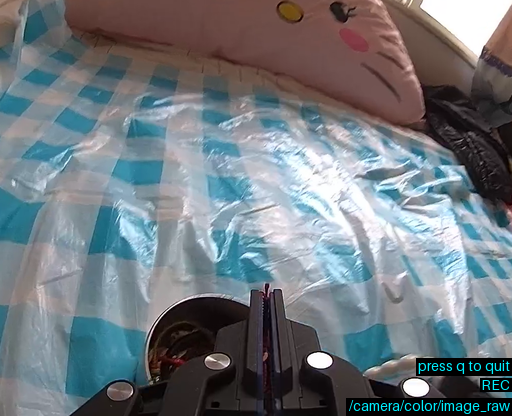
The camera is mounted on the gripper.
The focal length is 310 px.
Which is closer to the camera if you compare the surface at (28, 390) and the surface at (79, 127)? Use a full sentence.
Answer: Measured from the camera, the closer of the surface at (28, 390) and the surface at (79, 127) is the surface at (28, 390).
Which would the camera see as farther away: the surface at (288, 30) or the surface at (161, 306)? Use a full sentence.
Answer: Of the surface at (288, 30) and the surface at (161, 306), the one with the larger depth is the surface at (288, 30).
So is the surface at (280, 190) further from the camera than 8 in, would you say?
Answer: yes
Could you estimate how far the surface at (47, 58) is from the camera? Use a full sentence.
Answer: The range from the camera to the surface at (47, 58) is 17.8 in.
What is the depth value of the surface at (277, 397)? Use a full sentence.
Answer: Measured from the camera, the surface at (277, 397) is 2.7 in away.
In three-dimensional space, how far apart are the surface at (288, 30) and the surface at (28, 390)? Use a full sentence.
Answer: The surface at (288, 30) and the surface at (28, 390) sit about 33.0 in from each other.
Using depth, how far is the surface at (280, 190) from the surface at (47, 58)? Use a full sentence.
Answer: From the surface at (280, 190) to the surface at (47, 58) it is 20.2 in.
